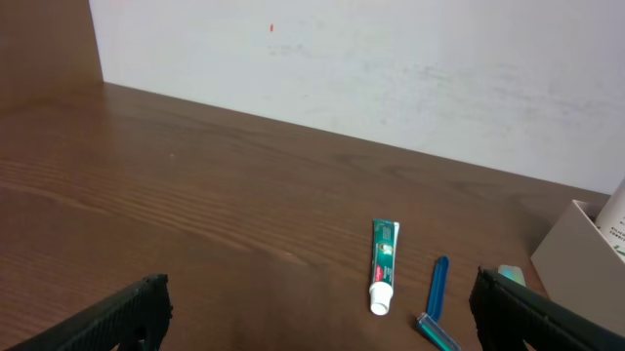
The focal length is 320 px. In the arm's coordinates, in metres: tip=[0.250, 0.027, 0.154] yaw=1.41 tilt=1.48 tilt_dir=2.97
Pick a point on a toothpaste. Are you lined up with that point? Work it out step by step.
Toothpaste: pixel (385, 227)
Spot straight below the gripper: below the picture
Error right in the picture ≈ 0.111 m
Error up in the picture ≈ 0.224 m
Picture right, in the arm's axes = (cos(yaw), sin(yaw)) = (cos(1.41), sin(1.41)) = (0.160, 0.987)
Picture up, in the arm's axes = (-sin(yaw), cos(yaw)) = (-0.987, 0.160)
Move = error right × picture right + error up × picture up = 0.111 × (0.160, 0.987) + 0.224 × (-0.987, 0.160) = (-0.203, 0.145) m
New position = tip + move = (0.250, 0.027) + (-0.203, 0.145) = (0.047, 0.172) m
Length of the move = √((-0.203)² + 0.145²) = 0.249 m
Lined up (within 0.02 m)? 0.249 ≥ 0.02, so no
